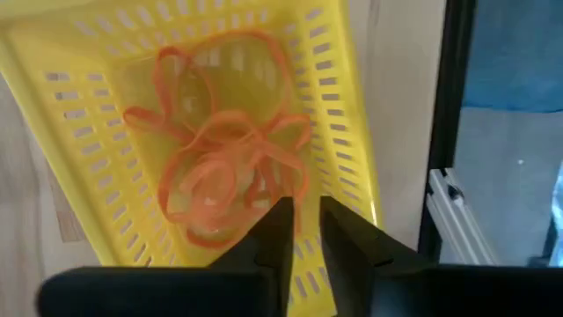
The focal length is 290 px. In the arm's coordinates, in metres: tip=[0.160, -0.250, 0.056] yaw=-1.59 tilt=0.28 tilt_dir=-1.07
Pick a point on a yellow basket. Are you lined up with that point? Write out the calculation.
Yellow basket: pixel (81, 44)
Where the gripper would land: (277, 173)
Error right in the image ≈ -0.082 m
Error up in the image ≈ 0.062 m
Image right, in the arm's axes = (cos(yaw), sin(yaw)) = (cos(-1.59), sin(-1.59)) = (-0.019, -1.000)
Image up, in the arm's axes = (-sin(yaw), cos(yaw)) = (1.000, -0.019)
Move = error right * image right + error up * image up = -0.082 * (-0.019, -1.000) + 0.062 * (1.000, -0.019) = (0.064, 0.081) m
New position = tip + move = (0.160, -0.250) + (0.064, 0.081) = (0.224, -0.169) m
Distance to move = sqrt(0.064^2 + 0.081^2) = 0.103 m
Lined up (within 0.02 m)? 0.103 >= 0.02, so no
